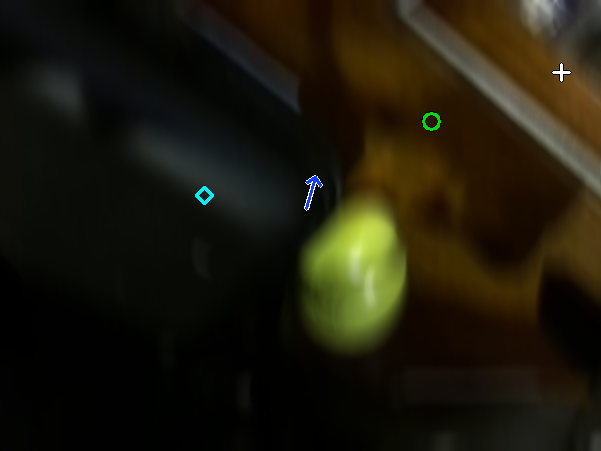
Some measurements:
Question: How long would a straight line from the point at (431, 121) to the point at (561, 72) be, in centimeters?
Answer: 3.9cm

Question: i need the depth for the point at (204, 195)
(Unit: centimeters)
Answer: 8.5cm

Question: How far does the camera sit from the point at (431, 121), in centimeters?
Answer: 13.3cm

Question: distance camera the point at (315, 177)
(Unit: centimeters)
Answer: 9.2cm

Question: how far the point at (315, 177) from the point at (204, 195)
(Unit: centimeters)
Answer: 2.2cm

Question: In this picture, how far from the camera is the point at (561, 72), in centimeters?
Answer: 12.8cm

